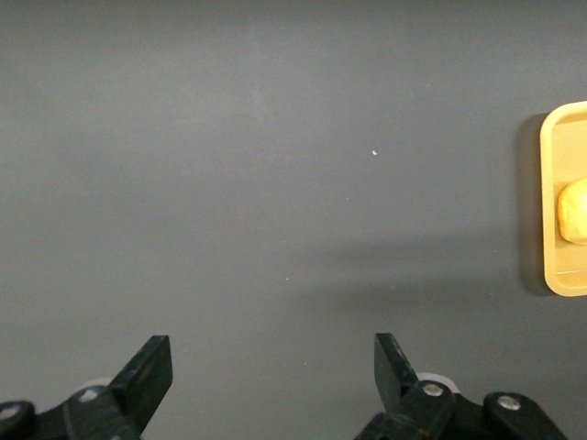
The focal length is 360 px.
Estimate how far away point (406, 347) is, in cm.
55.2
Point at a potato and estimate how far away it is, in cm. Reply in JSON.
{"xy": [572, 211], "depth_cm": 46.3}
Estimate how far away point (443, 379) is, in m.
0.56
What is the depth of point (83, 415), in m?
0.10
